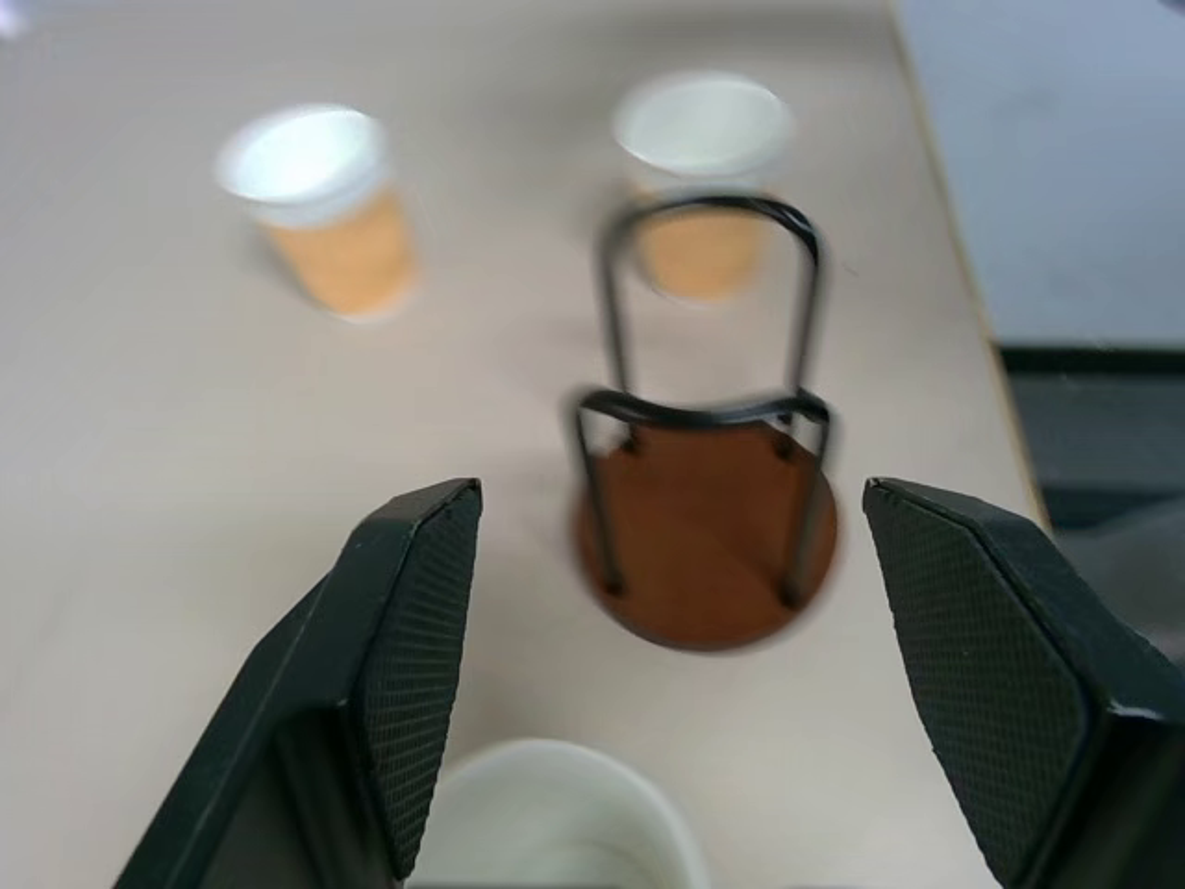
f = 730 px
i need the depth for the paper cup located at (310, 175)
Roughly is fine.
Approx. 34 cm

In the real world, how wide is the paper cup located at (310, 175)? Roughly is fine.
Approx. 7 cm

